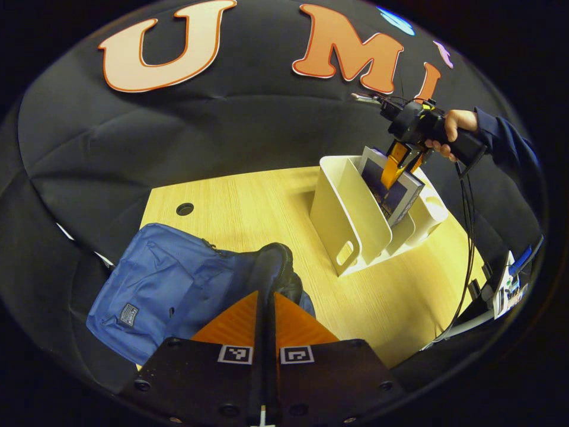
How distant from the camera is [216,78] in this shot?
12.49 inches

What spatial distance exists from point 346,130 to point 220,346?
2.281ft

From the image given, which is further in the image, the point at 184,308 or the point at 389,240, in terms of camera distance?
the point at 389,240

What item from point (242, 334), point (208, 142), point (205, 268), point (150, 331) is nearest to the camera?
point (242, 334)

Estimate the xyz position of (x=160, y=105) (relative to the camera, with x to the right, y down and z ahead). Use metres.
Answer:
(-0.299, -0.315, 0.327)

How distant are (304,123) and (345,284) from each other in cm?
52.0

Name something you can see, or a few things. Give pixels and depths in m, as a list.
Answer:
- bookshelf [347,217]: 0.372 m
- blue schoolbag [160,290]: 0.254 m
- book [395,193]: 0.371 m
- wooden table [249,201]: 0.584 m

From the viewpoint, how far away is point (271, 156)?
614 millimetres

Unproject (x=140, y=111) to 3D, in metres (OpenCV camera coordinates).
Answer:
(-0.354, -0.307, 0.311)

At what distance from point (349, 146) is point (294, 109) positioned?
0.292 meters

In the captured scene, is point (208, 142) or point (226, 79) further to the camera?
point (208, 142)

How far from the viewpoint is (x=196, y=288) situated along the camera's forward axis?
10.97 inches

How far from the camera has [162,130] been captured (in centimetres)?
39.3

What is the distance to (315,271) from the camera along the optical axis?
1.445 feet

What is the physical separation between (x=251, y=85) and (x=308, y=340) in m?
0.528

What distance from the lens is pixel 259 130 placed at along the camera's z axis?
0.501 meters

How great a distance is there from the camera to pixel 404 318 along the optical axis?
350 millimetres

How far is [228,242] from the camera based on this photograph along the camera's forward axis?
477 mm
